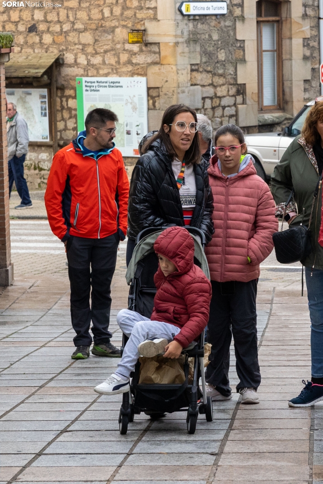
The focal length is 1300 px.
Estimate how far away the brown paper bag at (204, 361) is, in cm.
835.9
